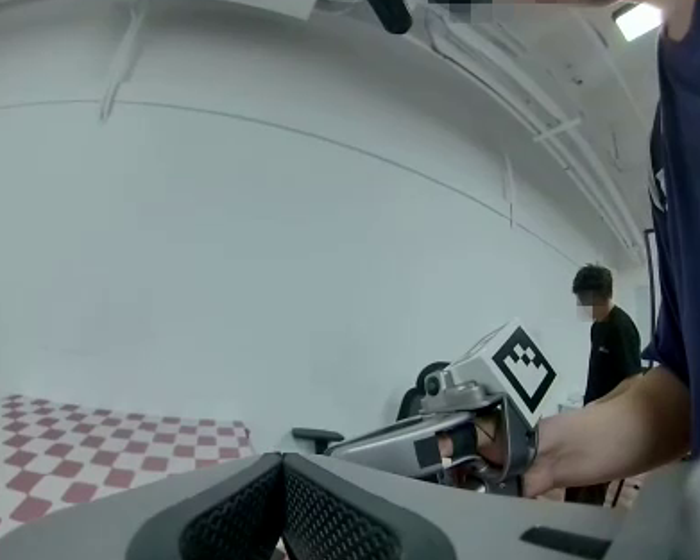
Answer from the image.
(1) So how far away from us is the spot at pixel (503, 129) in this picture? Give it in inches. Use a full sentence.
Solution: Looking through the camera, the spot at pixel (503, 129) is about 88.5 inches away.
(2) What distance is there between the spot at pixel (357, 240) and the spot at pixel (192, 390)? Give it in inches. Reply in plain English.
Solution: Straight-line distance, the spot at pixel (357, 240) to the spot at pixel (192, 390): 39.0 inches.
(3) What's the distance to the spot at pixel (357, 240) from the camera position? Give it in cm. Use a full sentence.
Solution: The z-distance from the camera to the spot at pixel (357, 240) is 131.1 centimeters.
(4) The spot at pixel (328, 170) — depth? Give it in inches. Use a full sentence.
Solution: From the lens, the spot at pixel (328, 170) is about 51.3 inches away.
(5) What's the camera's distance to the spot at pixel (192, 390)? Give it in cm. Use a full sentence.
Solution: The camera is separated from the spot at pixel (192, 390) by 86.4 centimeters.
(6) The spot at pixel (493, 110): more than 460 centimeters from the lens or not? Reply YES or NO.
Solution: NO
